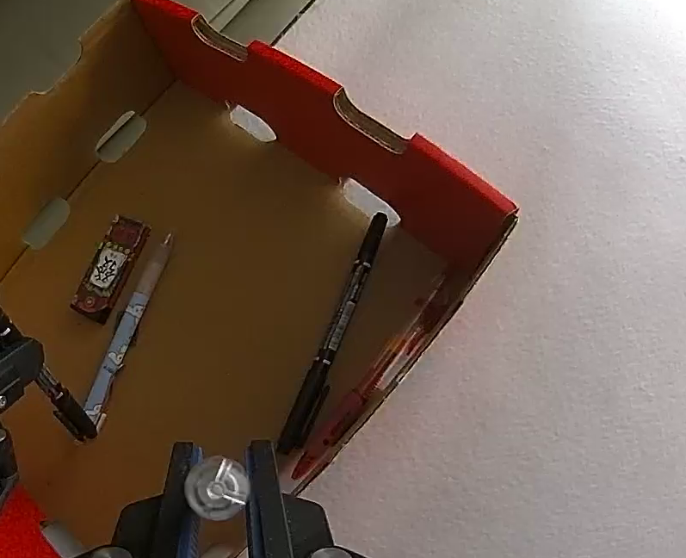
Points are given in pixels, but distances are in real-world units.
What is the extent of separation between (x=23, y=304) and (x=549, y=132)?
0.352m

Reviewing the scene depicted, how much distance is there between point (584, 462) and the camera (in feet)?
0.835

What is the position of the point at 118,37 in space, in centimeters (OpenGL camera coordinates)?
(-12.2, 14.4, -26.7)

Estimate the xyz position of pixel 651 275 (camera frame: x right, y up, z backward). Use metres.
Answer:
(0.186, 0.005, -0.280)

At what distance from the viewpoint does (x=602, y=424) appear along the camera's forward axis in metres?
0.259

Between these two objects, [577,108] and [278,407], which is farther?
[577,108]

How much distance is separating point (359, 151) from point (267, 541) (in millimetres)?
200

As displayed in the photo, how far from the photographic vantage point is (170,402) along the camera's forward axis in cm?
27.3

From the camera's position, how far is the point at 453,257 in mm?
272

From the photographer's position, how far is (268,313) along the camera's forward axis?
283mm

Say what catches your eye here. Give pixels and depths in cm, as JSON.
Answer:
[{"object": "light blue pen", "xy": [126, 337], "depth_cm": 27.8}, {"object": "white table", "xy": [607, 164], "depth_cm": 30.2}]

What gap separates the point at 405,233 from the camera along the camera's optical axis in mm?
289

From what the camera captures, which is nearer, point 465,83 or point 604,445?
point 604,445

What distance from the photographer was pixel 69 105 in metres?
0.269

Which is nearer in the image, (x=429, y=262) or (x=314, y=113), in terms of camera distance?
(x=314, y=113)

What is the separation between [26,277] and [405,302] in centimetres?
23.8

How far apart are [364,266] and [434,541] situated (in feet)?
0.483

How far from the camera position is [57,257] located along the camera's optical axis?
0.994 ft
